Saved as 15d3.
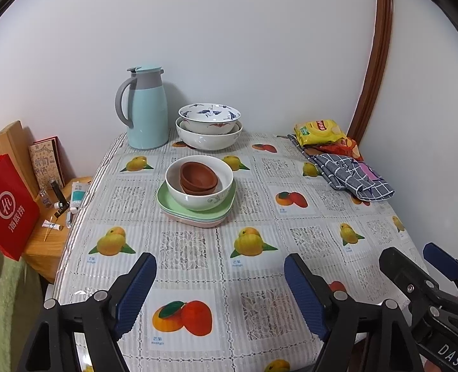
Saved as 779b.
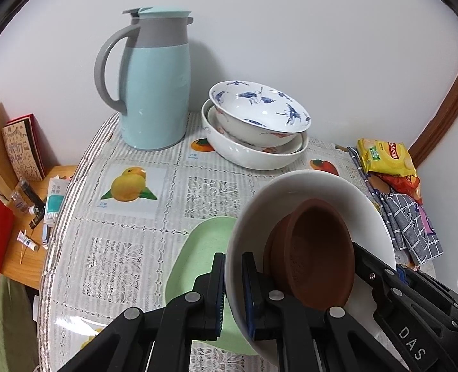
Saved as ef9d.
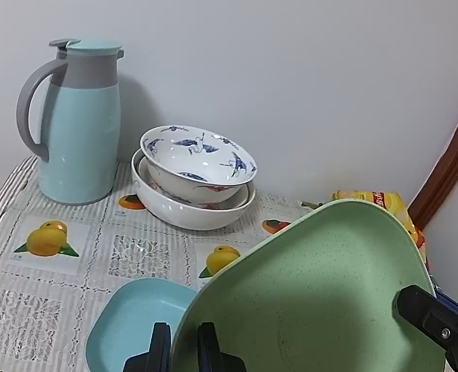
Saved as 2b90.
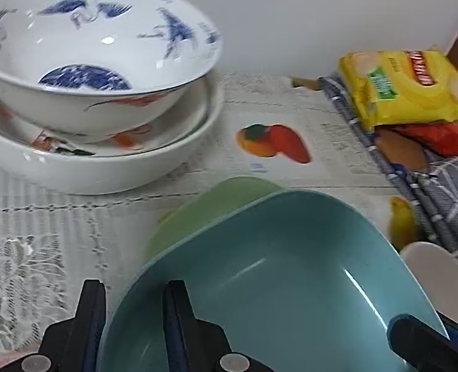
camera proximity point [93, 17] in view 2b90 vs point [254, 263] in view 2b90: Point [254, 263] in view 2b90
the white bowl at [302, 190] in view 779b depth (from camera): 12.2 cm
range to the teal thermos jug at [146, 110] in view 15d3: 45.8 cm
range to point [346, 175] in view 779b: 41.2 cm
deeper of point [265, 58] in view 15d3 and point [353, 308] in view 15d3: Point [265, 58] in view 15d3
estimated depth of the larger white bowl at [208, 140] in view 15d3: 48.9 cm
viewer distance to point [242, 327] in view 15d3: 21.7 cm
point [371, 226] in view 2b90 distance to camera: 16.3 cm
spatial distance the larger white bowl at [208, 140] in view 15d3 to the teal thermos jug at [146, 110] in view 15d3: 18.8 cm
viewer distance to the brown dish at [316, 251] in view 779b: 11.9 cm
